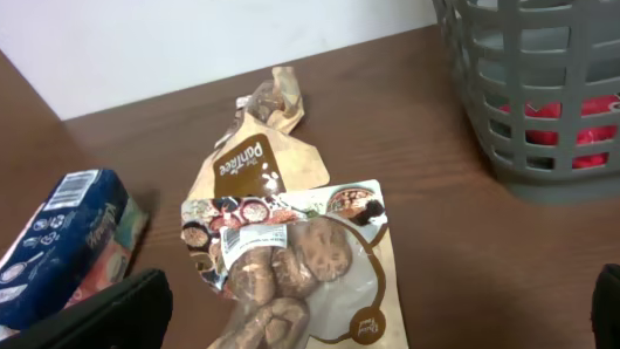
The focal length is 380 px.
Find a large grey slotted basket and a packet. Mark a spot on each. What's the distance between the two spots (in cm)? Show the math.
Large grey slotted basket: at (577, 22), depth ~ 17.2 cm
Packet: at (291, 250), depth ~ 25.8 cm
Gap in the image plane ~ 19.0 cm
Depth gap = 25.8 - 17.2 = 8.6 cm
Total distance = sqrt(gap in the image plane**2 + depth gap**2) = sqrt(19.0**2 + 8.6**2) = 20.9 cm
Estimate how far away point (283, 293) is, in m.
0.250
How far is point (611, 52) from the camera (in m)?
0.182
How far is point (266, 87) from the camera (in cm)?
44.6
